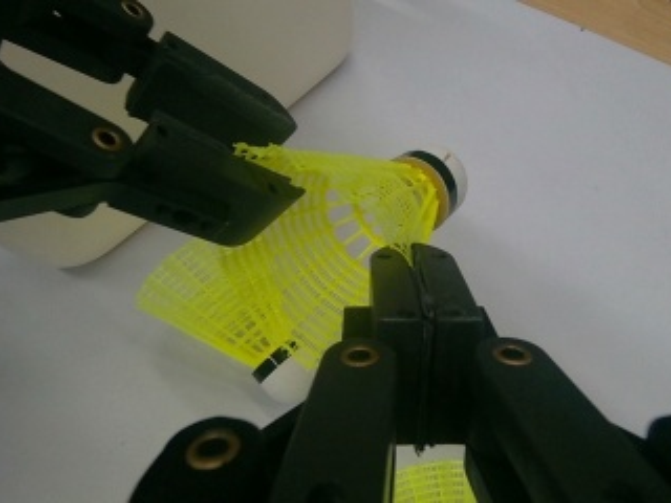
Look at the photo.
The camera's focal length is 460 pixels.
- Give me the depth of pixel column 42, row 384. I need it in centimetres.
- 23.4 cm
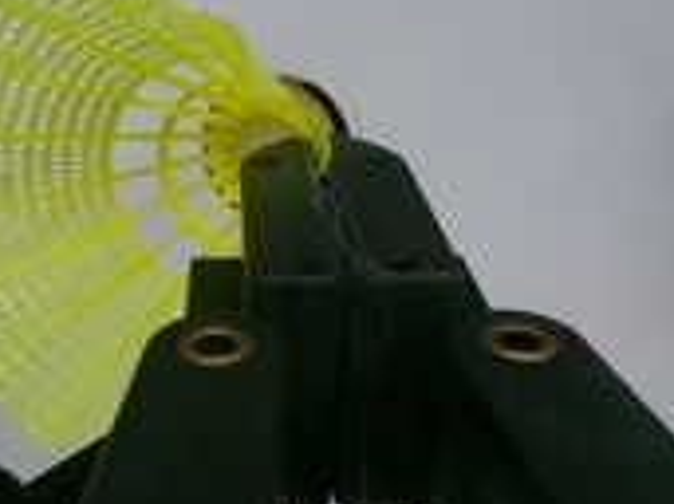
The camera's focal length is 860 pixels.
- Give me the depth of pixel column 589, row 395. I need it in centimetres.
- 7.3 cm
